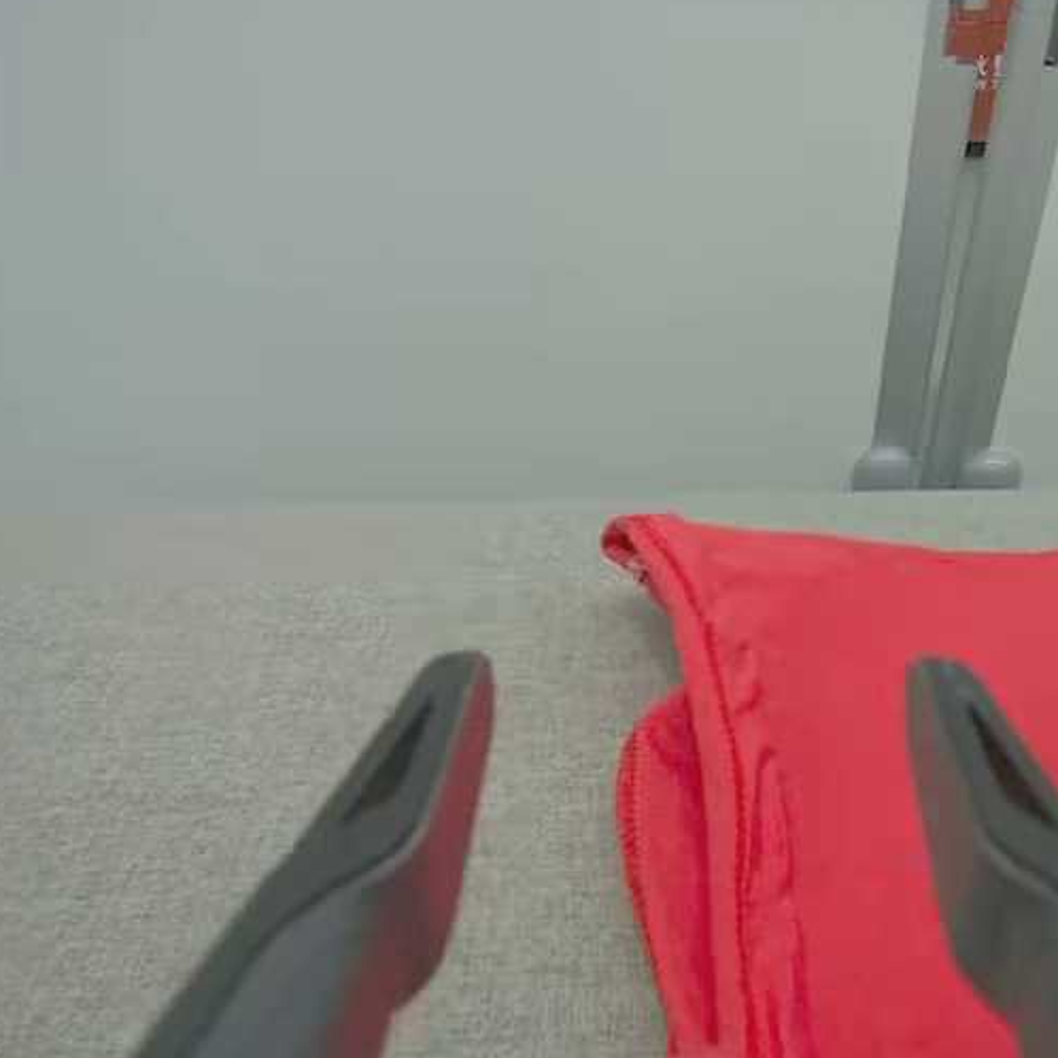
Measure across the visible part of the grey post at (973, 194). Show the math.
True size: about 7.9 cm
Edge pixels: (906, 184), (1044, 206)
Size in pixels = sqrt((1044 - 906)^2 + (206 - 184)^2) = 140 px
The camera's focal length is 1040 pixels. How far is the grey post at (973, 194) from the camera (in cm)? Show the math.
Depth = focal length * true size / size in pixels = 1040 * 7.9 / 140 = 58.7 cm
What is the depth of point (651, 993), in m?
0.190
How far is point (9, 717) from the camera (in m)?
0.257
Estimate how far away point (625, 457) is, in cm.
66.2
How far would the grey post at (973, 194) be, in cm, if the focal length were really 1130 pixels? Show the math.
Depth = focal length * true size / size in pixels = 1130 * 7.9 / 140 = 63.8 cm
